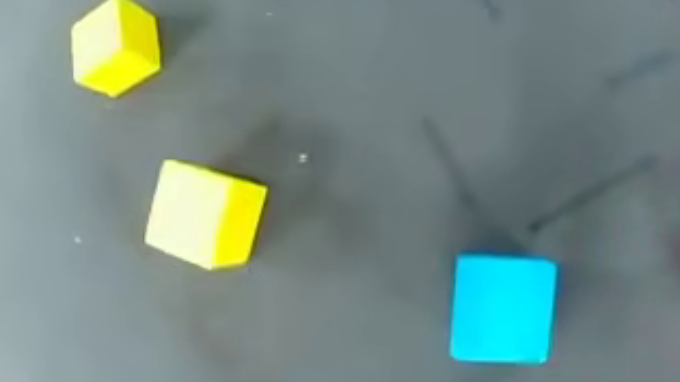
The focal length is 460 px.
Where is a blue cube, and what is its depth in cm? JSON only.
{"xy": [504, 309], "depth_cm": 12.9}
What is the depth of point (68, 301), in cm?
18.8
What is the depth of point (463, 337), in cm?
13.1
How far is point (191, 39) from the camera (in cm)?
17.6
